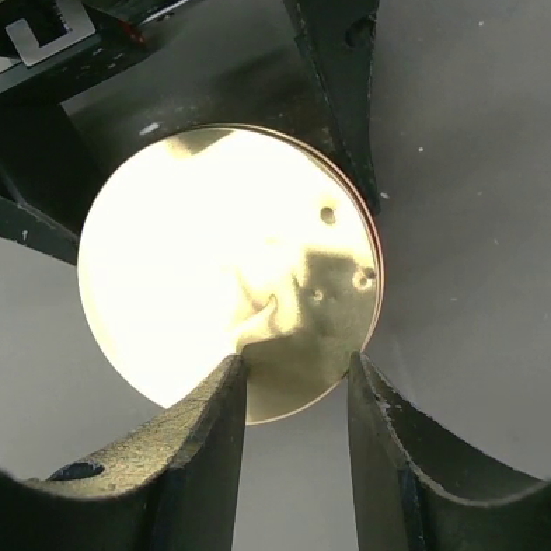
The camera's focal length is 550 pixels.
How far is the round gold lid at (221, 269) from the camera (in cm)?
14.5
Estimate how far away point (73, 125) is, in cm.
20.3
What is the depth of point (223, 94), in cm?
19.8
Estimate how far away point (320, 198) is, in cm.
13.6
